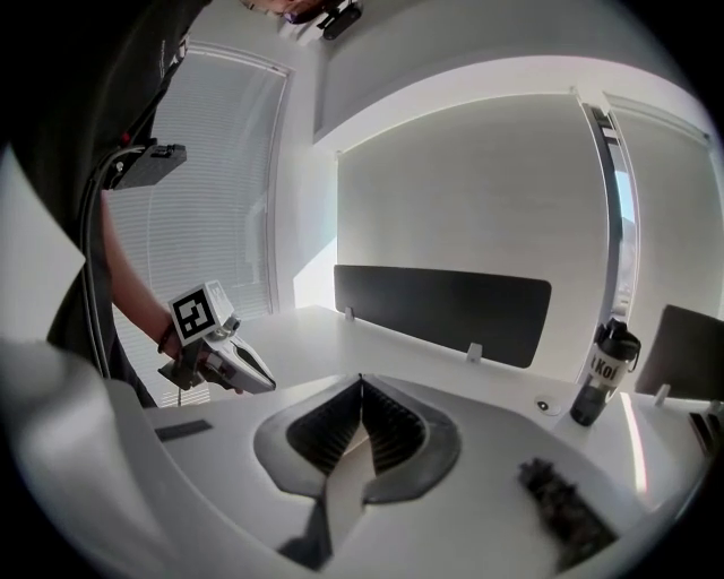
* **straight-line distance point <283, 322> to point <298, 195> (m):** 0.696
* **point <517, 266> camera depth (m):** 0.459
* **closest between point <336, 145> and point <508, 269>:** point <508, 269>
